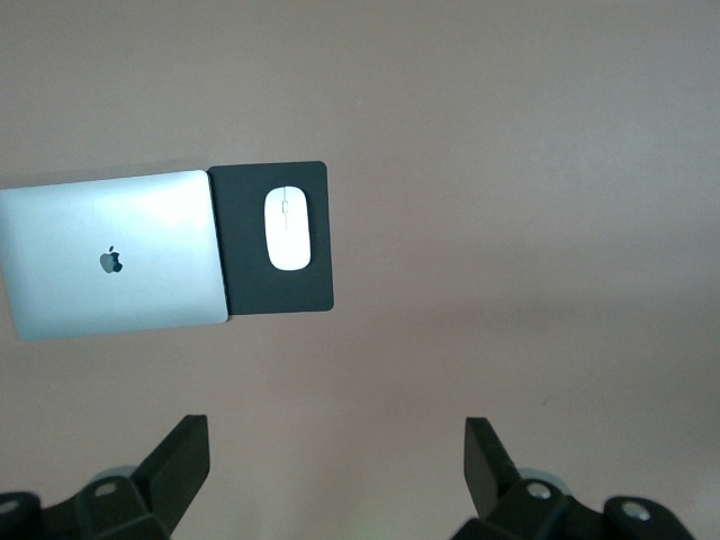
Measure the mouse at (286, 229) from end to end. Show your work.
True size ≈ 11.5 cm
Edges: (284, 186), (289, 270)
Apparent size = sqrt((289 - 284)^2 + (270 - 186)^2) = 84 px
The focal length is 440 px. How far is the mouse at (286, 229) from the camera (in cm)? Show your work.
Depth = focal length * true size / apparent size = 440 * 11.5 / 84 = 60.2 cm
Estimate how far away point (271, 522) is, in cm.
67.5
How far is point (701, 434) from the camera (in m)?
0.662
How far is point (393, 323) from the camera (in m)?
0.630
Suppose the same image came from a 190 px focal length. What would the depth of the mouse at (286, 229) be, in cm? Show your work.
Depth = focal length * true size / apparent size = 190 * 11.5 / 84 = 26.0 cm
